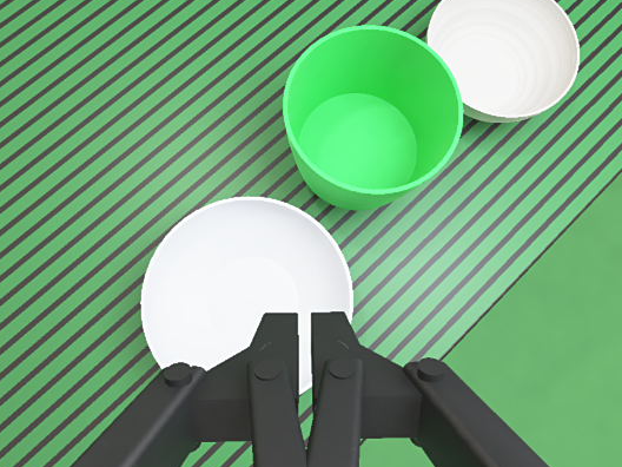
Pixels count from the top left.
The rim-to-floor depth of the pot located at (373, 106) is 7.0 cm.
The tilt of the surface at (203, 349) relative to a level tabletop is 34°.
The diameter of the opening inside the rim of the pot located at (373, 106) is 10.9 cm.
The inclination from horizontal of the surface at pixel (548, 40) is 61°.
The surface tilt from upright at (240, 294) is 90°.
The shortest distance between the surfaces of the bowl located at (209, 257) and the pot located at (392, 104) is 2.0 cm.
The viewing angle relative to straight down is 12°.
